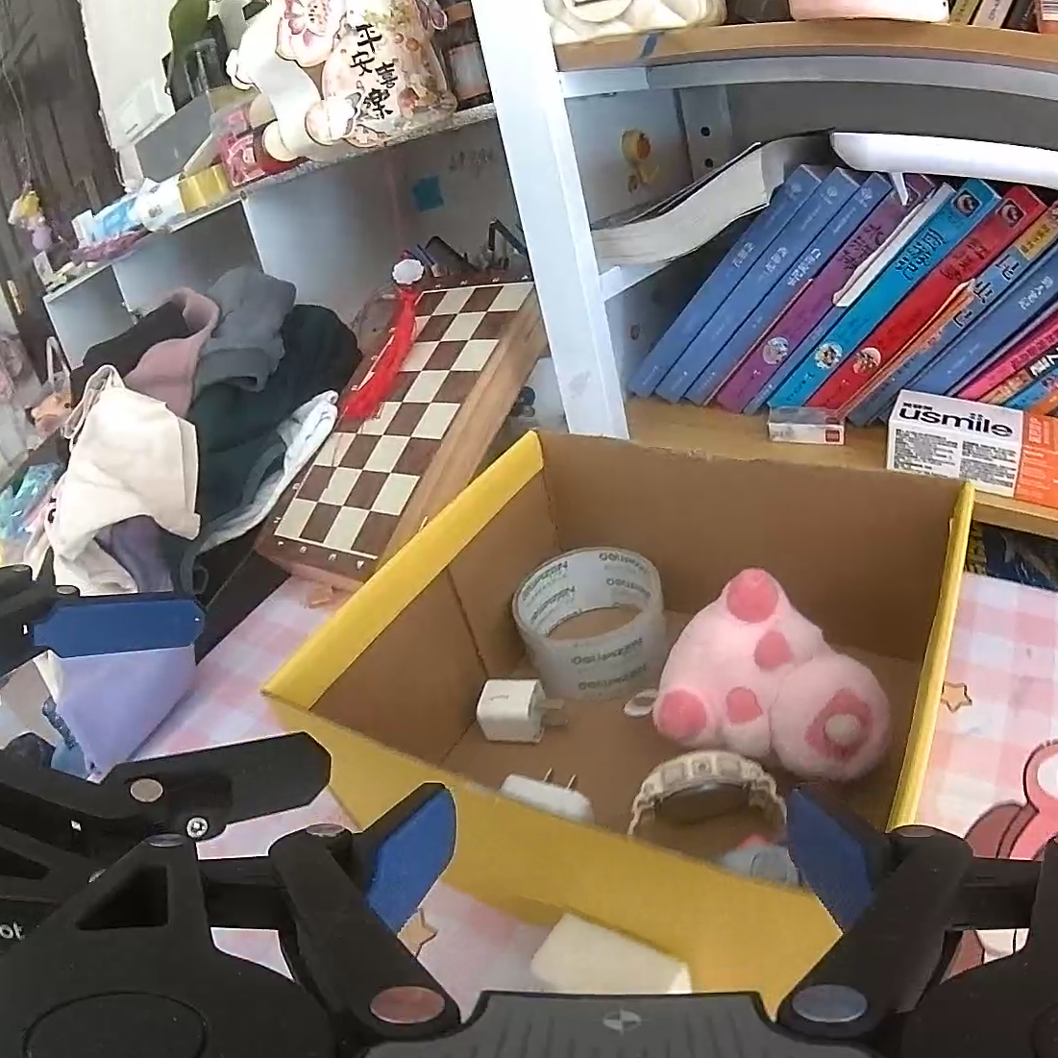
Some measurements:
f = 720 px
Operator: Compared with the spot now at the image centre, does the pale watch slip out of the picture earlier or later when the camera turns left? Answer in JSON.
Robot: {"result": "earlier"}
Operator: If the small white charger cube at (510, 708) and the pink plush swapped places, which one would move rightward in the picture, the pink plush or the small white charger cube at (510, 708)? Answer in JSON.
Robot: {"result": "the small white charger cube"}
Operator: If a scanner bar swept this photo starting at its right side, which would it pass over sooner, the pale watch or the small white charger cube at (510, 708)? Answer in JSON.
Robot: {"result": "the pale watch"}
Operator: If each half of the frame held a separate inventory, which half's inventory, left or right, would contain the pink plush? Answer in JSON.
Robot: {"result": "right"}
